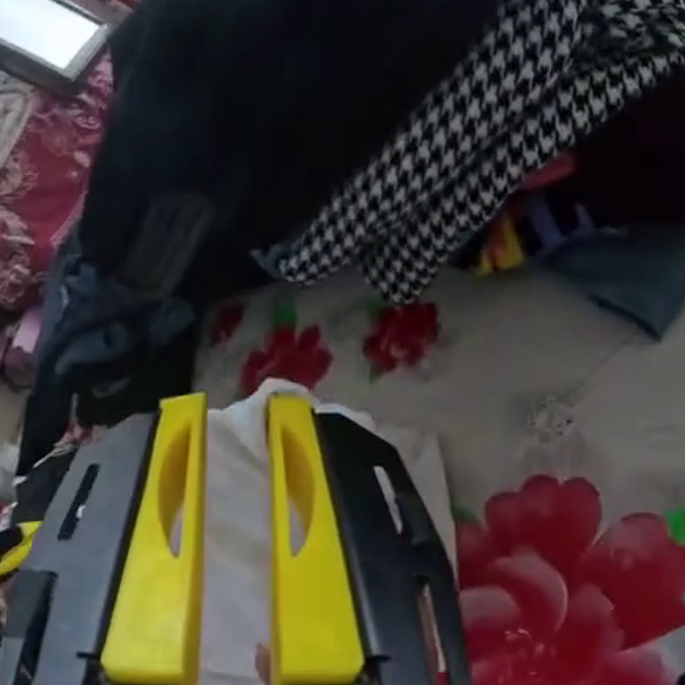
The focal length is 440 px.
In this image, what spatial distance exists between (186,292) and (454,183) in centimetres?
41.9

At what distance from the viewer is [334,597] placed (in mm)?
67

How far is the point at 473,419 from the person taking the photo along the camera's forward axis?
0.352 metres

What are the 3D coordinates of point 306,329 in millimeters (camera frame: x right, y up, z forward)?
(-43, 15, 540)

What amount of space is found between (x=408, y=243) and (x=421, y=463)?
0.559ft

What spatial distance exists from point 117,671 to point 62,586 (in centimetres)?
1.8

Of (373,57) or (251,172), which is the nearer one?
(373,57)

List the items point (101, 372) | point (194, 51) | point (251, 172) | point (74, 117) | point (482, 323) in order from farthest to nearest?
1. point (74, 117)
2. point (101, 372)
3. point (482, 323)
4. point (251, 172)
5. point (194, 51)

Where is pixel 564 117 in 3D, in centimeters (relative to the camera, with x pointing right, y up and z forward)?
(12.7, 12.3, 22.3)

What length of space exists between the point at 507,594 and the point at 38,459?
1.096m

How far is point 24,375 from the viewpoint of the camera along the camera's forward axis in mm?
1116

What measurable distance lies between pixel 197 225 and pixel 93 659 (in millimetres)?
475

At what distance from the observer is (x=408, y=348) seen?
1.408ft

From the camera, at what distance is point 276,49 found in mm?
212

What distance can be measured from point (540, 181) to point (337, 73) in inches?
5.69

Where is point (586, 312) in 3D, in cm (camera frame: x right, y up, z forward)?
(19.0, 2.8, 33.2)

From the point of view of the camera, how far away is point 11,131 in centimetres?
100.5

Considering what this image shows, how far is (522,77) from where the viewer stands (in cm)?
21.4

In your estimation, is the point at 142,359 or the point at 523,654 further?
the point at 142,359

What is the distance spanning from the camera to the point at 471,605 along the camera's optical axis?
0.277m

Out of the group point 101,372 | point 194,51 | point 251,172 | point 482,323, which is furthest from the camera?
point 101,372

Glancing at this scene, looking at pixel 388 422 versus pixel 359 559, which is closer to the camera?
pixel 359 559

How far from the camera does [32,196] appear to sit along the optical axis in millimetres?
1031
